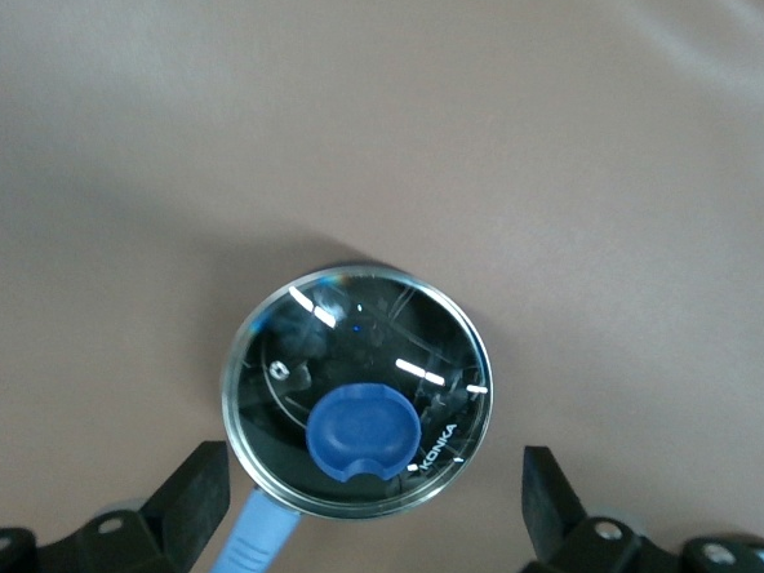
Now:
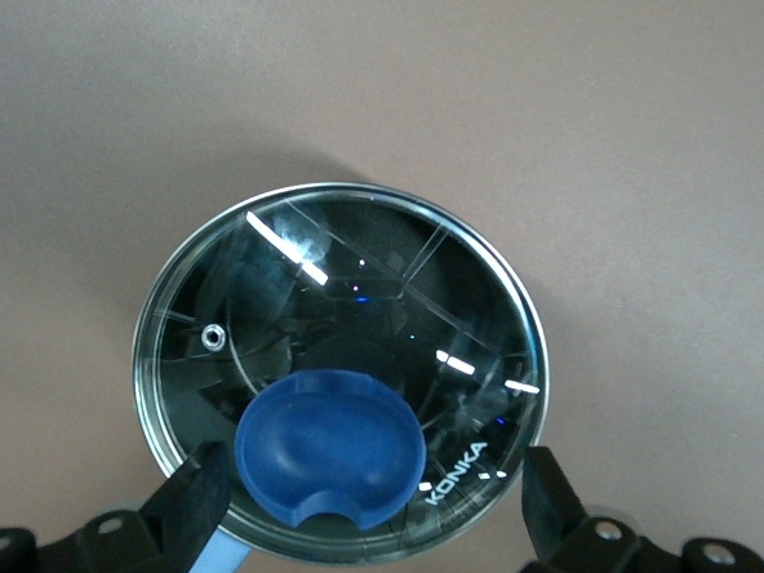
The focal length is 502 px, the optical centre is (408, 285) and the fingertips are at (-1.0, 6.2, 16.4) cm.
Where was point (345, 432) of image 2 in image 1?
[371, 421]
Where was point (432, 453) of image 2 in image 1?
[423, 432]
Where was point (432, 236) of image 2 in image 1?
[409, 291]
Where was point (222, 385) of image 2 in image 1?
[259, 402]
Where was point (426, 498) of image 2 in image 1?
[422, 460]
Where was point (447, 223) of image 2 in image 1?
[420, 287]
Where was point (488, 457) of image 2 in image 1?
[458, 434]
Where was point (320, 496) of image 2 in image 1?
[358, 462]
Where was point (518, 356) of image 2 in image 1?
[472, 368]
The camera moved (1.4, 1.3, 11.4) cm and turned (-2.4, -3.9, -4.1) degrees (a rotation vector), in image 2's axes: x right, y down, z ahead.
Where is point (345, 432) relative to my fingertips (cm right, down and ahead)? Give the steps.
In image 1: (371, 421)
Lens distortion: small
Corrected for the turn = (371, 421) rotated by (2.4, 3.9, 4.1) degrees = (397, 397)
Parallax in x = 397 - 345 = 52 px
Pixels from centre = 397 - 408 = -11 px
Depth = (focal length * move right - pixels from centre * move ahead) / parallax = (502 * 1.4 - (-11) * 11.4) / 52 = (702.8 - (-125.4)) / 52 = 828.2 / 52 = 15.9 cm
Right of the camera = (x - centre x) * depth / focal length = (345 - 408) * 15.9 / 502 = -2.0 cm
Down from the camera = (y - centre y) * depth / focal length = (432 - 285) * 15.9 / 502 = 4.7 cm
Offset = (right, down, depth) - fingertips = (-2.0, 4.7, 15.9) - (-1.0, 6.2, 16.4) = (-1.0, -1.5, -0.5) cm
Between the fingers? maybe
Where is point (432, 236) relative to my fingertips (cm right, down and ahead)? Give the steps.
In image 1: (409, 291)
Lens distortion: small
Corrected for the turn = (409, 291) rotated by (2.4, 3.9, 4.1) degrees = (444, 271)
Parallax in y = 271 - 236 = 35 px
Pixels from centre = 271 - 285 = -14 px
Depth = (focal length * move down - pixels from centre * move ahead) / parallax = (502 * 1.3 - (-14) * 11.4) / 35 = (652.6 - (-159.6)) / 35 = 812.2 / 35 = 23.2 cm
Right of the camera = (x - centre x) * depth / focal length = (432 - 408) * 23.2 / 502 = 1.1 cm
Down from the camera = (y - centre y) * depth / focal length = (236 - 285) * 23.2 / 502 = -2.3 cm
Offset = (right, down, depth) - fingertips = (1.1, -2.3, 23.2) - (-1.0, 6.2, 16.4) = (2.1, -8.5, 6.8) cm
Between the fingers? no
